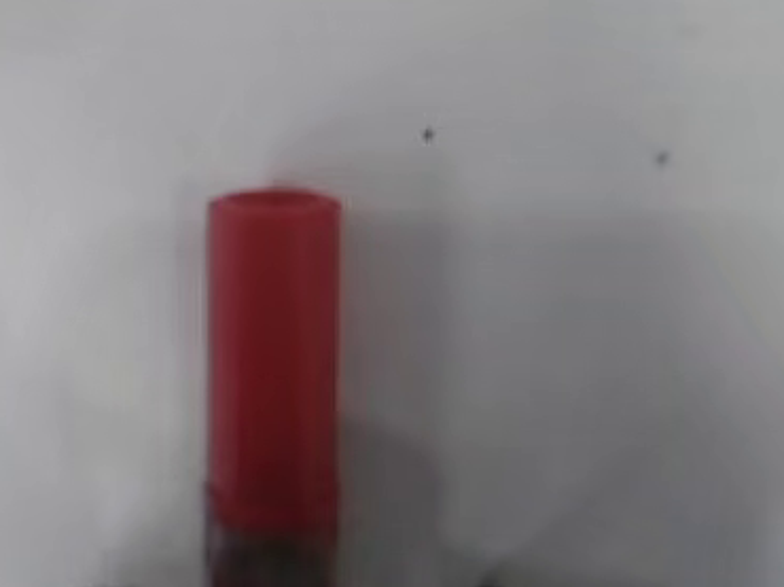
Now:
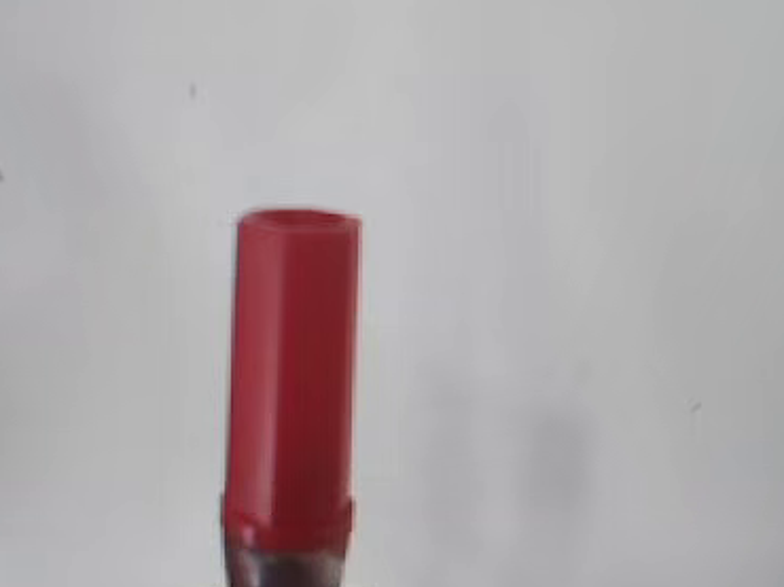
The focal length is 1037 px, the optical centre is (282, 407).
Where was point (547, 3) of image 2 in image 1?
out of view
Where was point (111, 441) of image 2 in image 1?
out of view
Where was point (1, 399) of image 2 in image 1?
out of view
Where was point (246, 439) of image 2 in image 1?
moved
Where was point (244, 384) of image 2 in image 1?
moved
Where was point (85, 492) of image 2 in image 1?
out of view
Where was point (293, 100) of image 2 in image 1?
out of view
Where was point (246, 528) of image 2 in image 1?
moved
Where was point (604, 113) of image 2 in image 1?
out of view
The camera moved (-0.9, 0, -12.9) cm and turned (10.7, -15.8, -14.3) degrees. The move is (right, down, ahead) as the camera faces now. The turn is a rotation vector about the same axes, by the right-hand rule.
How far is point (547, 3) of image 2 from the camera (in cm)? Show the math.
Match in image 1: out of view, so can't triangulate
Depth ≈ 21.1 cm
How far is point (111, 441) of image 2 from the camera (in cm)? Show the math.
Match in image 1: out of view, so can't triangulate
Depth ≈ 27.7 cm
